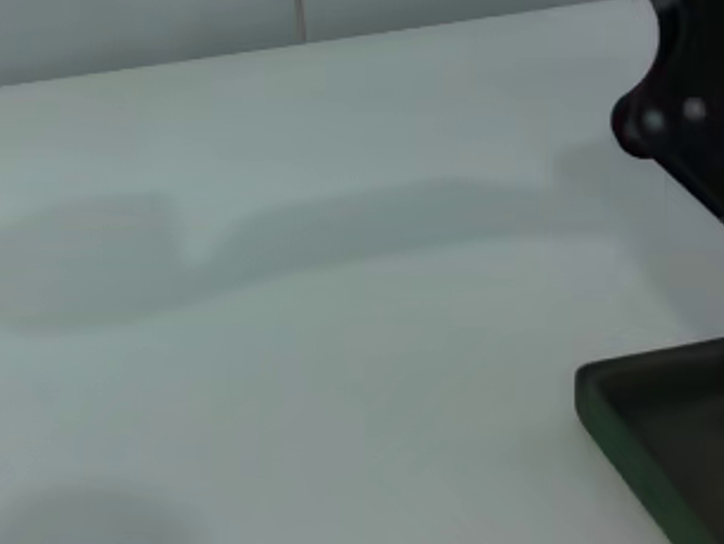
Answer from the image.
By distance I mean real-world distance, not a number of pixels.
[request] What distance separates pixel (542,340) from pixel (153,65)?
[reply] 374 mm
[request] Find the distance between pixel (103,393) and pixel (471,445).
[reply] 138 mm
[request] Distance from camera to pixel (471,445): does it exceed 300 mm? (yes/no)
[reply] Yes
